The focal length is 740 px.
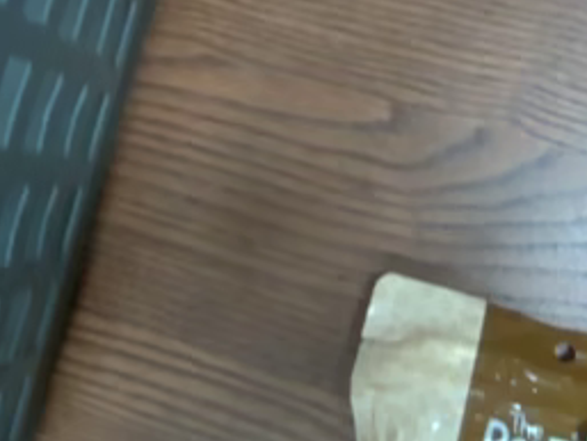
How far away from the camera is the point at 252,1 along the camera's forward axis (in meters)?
0.316

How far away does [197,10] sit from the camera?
1.053 ft

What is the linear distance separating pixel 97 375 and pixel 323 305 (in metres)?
0.104

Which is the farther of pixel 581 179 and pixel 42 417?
pixel 42 417

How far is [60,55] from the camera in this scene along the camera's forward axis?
23.0 cm

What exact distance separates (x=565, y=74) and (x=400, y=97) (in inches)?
2.64

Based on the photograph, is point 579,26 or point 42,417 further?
point 42,417

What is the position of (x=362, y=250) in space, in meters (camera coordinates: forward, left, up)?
(0.308, -0.029, -0.012)

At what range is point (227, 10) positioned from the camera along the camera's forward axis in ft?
1.045

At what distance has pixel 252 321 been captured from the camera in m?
0.317

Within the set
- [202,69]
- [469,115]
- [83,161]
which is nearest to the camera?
[83,161]

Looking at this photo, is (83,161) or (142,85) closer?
(83,161)

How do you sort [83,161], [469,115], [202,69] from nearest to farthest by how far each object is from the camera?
[83,161] < [469,115] < [202,69]

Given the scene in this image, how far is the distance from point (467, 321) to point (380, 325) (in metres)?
0.034

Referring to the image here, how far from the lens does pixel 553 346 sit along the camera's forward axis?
0.932ft

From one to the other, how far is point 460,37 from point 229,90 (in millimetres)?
100

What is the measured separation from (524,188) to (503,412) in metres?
0.087

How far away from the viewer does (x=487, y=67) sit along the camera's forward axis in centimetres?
29.7

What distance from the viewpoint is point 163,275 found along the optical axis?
12.77 inches

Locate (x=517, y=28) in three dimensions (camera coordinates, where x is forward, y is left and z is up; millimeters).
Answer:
(294, -92, 79)

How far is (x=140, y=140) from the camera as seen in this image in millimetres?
326

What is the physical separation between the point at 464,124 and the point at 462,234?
45mm

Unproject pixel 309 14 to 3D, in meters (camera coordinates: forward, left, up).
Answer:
(0.311, -0.007, 0.088)
